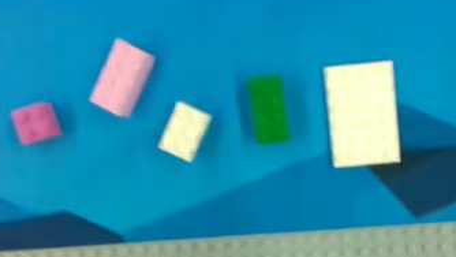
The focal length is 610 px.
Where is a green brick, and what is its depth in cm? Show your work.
Pixel: (265, 86)
Edges: (264, 77), (273, 142)
Size in the image = sqrt((273 - 264)^2 + (142 - 77)^2) = 66 px
Physical size ≈ 3.1 cm
Distance = focal length * physical size / size in the image = 610 * 3.1 / 66 = 28.7 cm
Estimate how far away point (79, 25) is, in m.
0.303
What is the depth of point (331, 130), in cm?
30.3
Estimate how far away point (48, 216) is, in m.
0.314
